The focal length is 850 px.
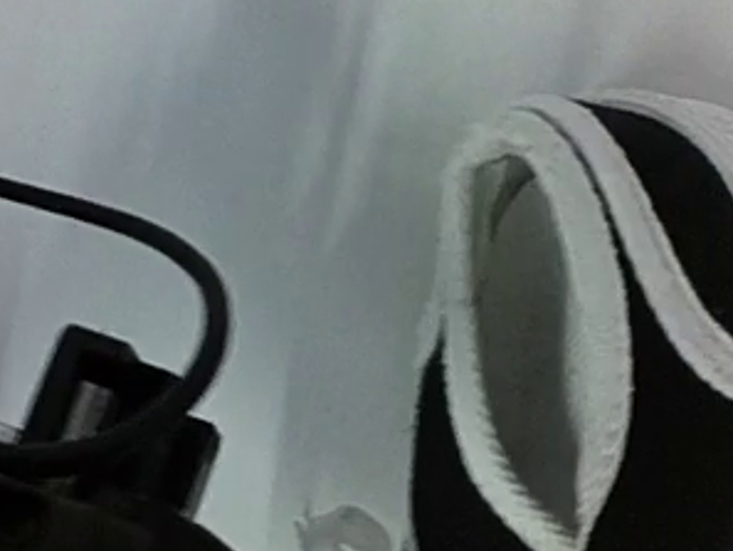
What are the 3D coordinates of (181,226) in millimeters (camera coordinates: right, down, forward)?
(-68, -18, 309)

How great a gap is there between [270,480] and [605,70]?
0.163 metres

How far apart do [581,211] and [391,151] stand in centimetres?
13.7

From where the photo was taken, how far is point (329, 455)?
0.255 metres

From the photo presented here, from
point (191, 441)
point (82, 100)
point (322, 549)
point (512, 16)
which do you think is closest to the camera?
point (191, 441)

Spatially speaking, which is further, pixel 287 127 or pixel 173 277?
pixel 173 277

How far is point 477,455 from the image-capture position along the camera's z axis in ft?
0.517

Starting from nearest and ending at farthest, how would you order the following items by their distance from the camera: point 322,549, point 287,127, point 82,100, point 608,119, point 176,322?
point 608,119 < point 322,549 < point 287,127 < point 176,322 < point 82,100

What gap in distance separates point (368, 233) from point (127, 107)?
0.147m

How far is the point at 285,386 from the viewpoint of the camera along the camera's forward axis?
0.269 metres

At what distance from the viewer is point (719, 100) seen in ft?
0.606

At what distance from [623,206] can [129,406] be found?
110mm

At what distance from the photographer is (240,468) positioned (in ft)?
0.917

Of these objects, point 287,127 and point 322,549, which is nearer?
point 322,549

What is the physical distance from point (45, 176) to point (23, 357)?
0.285 ft

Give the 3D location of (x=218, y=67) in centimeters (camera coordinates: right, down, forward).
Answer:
(-5.5, -7.6, 30.3)

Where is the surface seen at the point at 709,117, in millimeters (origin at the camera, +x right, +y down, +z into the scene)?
(65, -30, 150)

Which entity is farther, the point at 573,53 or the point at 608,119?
the point at 573,53

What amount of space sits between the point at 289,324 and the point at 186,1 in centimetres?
14.4

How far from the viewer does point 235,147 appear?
293 millimetres

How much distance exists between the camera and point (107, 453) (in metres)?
0.163

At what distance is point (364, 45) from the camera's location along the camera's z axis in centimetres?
25.8

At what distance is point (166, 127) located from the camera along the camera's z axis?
32.1 centimetres
